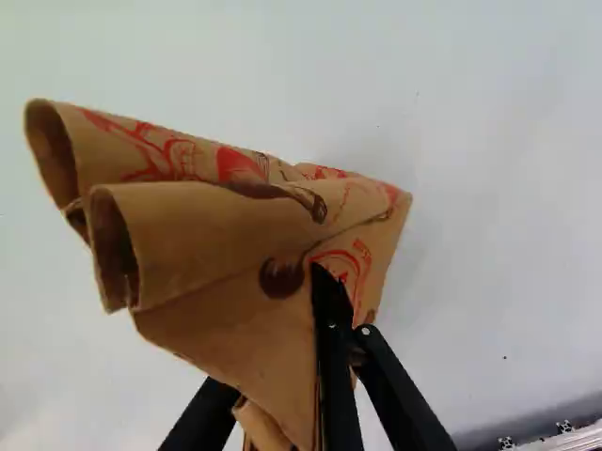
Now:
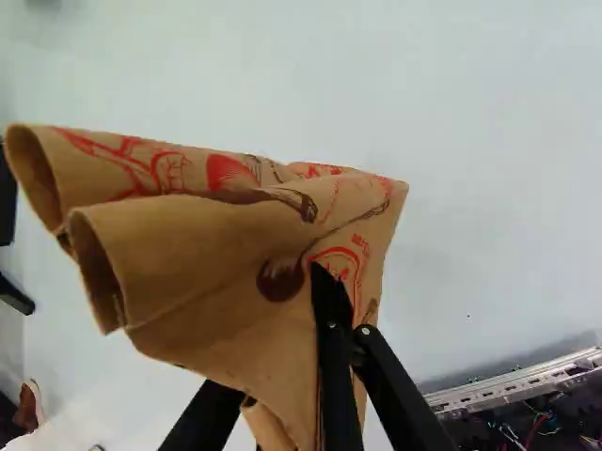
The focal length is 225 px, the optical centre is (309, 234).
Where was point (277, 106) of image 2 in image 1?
[208, 34]
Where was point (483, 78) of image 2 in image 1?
out of view
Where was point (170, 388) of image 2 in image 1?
[111, 432]
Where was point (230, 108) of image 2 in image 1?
[136, 42]
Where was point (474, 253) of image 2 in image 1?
[519, 267]
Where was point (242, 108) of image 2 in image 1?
[153, 40]
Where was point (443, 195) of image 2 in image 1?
[477, 179]
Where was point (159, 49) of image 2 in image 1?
out of view
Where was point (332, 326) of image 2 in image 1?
on the gripper
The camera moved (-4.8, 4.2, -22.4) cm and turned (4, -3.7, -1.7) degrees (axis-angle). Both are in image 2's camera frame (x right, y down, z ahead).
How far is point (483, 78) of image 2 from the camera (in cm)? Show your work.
In image 1: out of view, so can't triangulate
Depth ~ 49.9 cm
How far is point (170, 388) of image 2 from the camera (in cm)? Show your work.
In image 1: (111, 432)
Lens distortion: too large to triangulate
Depth ~ 93.0 cm
